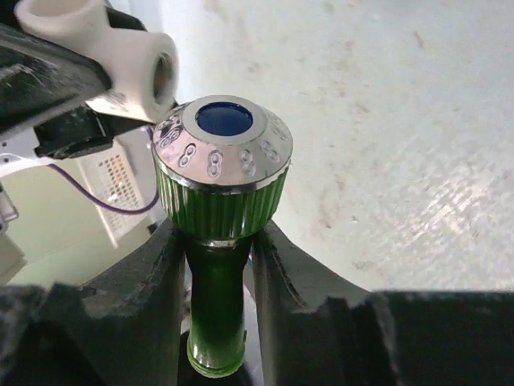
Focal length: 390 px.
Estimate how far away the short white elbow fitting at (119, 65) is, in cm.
15.6
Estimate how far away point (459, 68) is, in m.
0.14
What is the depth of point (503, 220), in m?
0.15
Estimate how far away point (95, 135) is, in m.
0.47
